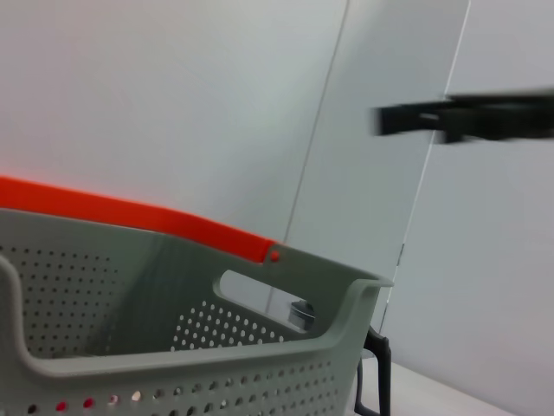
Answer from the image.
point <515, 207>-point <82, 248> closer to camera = point <82, 248>
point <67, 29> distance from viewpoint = 16 inches
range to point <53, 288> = 17 inches
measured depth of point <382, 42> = 29 inches
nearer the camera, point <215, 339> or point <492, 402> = point <215, 339>
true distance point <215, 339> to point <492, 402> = 23 inches
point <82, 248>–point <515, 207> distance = 28 inches
